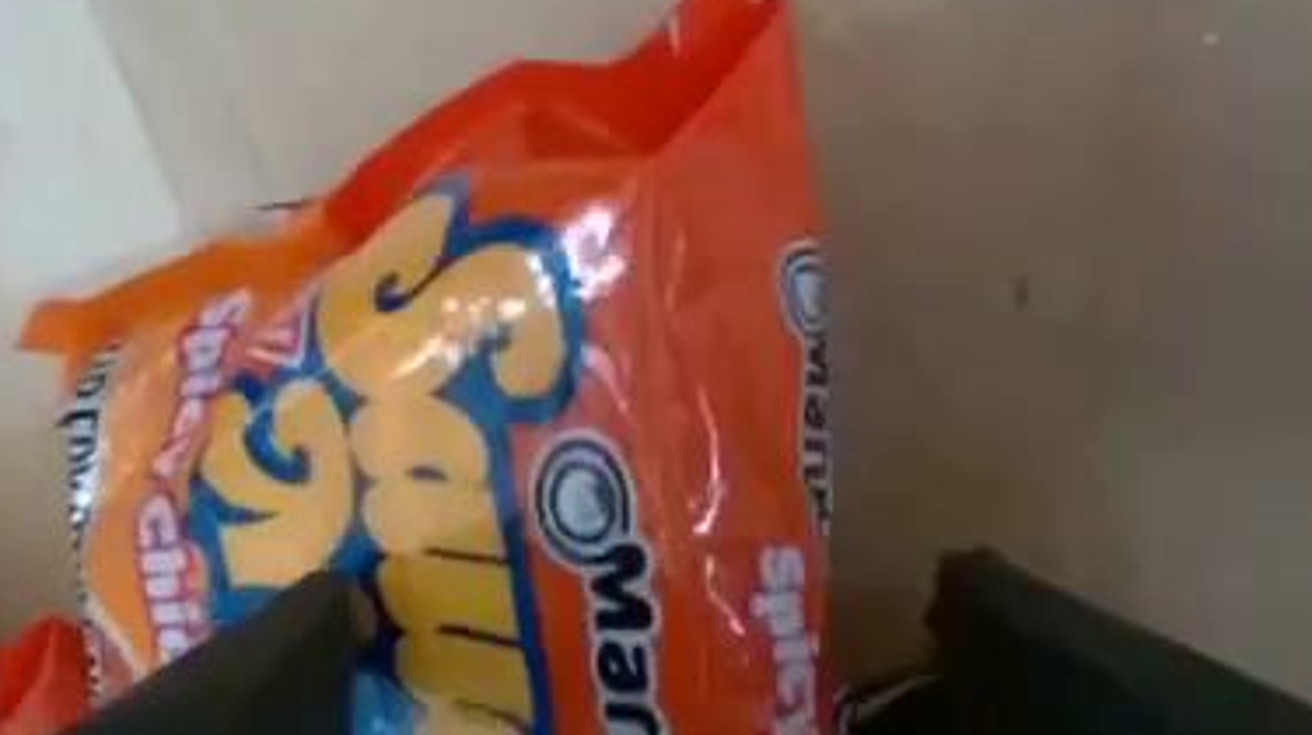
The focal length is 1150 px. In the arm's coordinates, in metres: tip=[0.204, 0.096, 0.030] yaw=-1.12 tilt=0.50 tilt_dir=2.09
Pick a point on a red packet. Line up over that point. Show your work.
Red packet: pixel (526, 565)
Where the gripper would land: (633, 632)
Gap right in the image ~ -0.003 m
Gap up in the image ~ 0.014 m
Image right, in the arm's axes = (cos(yaw), sin(yaw)) = (cos(-1.12), sin(-1.12)) = (0.436, -0.900)
Image up, in the arm's axes = (-sin(yaw), cos(yaw)) = (0.900, 0.436)
Move = gap right * image right + gap up * image up = -0.003 * (0.436, -0.900) + 0.014 * (0.900, 0.436) = (0.011, 0.009) m
New position = tip + move = (0.204, 0.096) + (0.011, 0.009) = (0.215, 0.105) m
Distance to move = sqrt(0.011**2 + 0.009**2) = 0.014 m
Lined up to begin with (within 0.02 m)? 0.014 < 0.02, so yes
